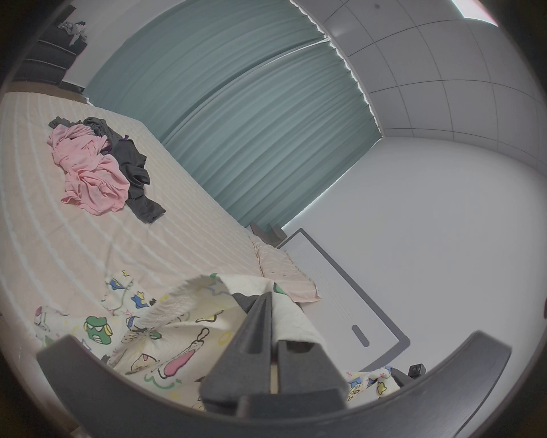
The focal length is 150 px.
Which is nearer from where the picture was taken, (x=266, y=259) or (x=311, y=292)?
(x=311, y=292)

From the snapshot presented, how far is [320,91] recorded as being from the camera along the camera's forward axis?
1.413 meters

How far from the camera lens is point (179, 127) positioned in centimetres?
119.5

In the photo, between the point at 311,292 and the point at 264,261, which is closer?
the point at 311,292

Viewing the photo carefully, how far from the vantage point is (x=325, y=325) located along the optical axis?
0.787m

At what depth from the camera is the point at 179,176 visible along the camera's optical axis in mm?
973

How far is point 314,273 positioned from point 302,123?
161.9 centimetres

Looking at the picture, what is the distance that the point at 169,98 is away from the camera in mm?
1062

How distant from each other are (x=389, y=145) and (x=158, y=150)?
2.738 m

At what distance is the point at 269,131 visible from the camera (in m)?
1.487

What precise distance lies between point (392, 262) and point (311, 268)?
64.6 cm

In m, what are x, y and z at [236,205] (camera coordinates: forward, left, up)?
(1.729, 0.429, 0.162)

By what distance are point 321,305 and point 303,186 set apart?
4.602 feet

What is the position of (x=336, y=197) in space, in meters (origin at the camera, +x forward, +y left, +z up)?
(1.707, -0.774, 0.263)

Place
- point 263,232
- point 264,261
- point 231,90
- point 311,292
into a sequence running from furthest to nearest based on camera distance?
point 263,232, point 231,90, point 264,261, point 311,292

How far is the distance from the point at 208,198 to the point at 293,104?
4.571ft

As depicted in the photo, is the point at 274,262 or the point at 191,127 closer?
the point at 274,262

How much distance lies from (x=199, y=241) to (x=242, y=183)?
112.1 cm

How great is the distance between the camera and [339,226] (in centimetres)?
135.5

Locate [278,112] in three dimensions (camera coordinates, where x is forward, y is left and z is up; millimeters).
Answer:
(1424, -60, 1180)

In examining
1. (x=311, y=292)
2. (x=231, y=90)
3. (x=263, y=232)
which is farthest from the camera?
(x=263, y=232)

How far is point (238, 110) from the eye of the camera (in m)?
1.311

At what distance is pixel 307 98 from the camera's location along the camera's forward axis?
142.2cm
